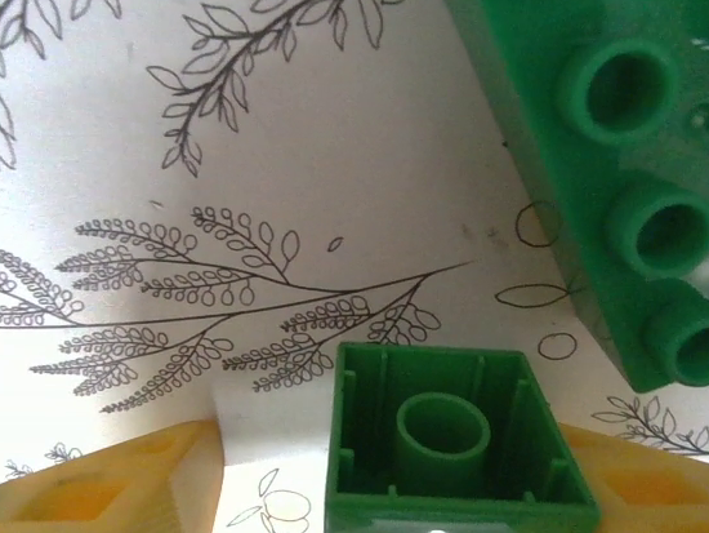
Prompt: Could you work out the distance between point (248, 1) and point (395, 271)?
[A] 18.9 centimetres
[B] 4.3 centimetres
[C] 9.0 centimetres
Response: B

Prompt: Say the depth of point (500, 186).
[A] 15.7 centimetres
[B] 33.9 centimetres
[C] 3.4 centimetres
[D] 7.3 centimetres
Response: D

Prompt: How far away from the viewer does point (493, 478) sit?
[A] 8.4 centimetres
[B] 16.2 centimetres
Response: A

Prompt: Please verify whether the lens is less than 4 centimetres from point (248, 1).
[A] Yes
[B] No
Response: B

